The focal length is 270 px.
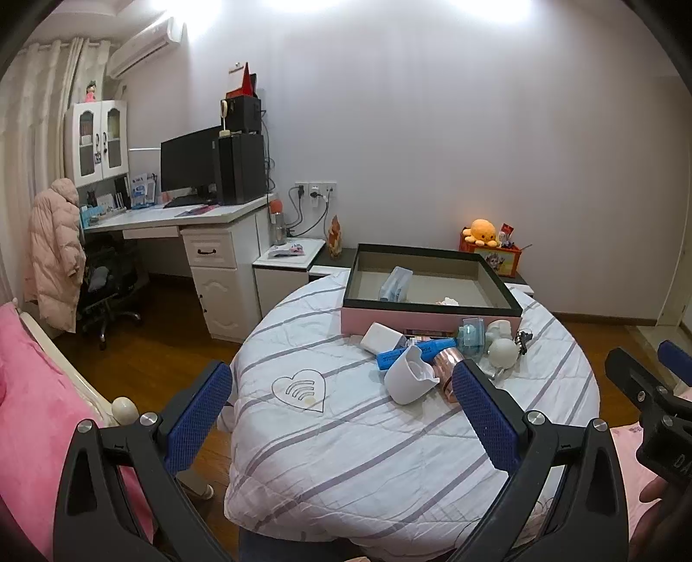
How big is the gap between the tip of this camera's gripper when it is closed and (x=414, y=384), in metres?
0.17

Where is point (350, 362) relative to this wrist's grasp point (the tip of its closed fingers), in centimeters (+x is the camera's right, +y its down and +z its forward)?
(1.5, 6.8, 20.9)

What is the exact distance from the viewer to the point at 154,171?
5.219 feet

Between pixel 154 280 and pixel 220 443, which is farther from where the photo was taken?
pixel 154 280

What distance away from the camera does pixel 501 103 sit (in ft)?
3.37

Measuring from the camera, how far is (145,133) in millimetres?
1442

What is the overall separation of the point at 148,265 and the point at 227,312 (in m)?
1.45

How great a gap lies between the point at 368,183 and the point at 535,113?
115.5 centimetres

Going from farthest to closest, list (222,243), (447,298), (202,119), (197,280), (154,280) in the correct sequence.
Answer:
(154,280), (202,119), (197,280), (222,243), (447,298)

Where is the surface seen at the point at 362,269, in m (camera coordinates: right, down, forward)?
(0.051, -0.033, 0.582)

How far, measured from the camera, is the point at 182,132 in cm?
141.6

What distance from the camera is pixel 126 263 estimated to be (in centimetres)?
141.1

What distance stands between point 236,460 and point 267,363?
5.38 inches

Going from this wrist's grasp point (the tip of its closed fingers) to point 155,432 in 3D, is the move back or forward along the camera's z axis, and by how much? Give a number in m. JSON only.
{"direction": "back", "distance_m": 0.074}

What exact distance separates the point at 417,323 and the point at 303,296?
0.21 m

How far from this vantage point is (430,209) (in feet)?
4.62

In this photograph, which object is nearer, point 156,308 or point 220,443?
point 220,443

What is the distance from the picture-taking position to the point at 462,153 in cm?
122.6

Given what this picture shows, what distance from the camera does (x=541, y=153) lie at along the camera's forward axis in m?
1.09

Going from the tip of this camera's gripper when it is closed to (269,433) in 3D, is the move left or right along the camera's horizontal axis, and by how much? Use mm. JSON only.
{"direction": "left", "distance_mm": 73}

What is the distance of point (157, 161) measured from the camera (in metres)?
1.55

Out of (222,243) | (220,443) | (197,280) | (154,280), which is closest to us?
(220,443)

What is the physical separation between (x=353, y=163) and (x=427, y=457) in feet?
4.71

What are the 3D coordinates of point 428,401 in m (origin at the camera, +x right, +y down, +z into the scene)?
(0.103, 0.136, 0.276)

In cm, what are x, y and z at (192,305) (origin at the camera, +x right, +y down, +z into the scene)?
(-107.2, 15.8, 173.7)

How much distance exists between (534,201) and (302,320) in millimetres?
1584

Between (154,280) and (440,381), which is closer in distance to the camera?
(440,381)
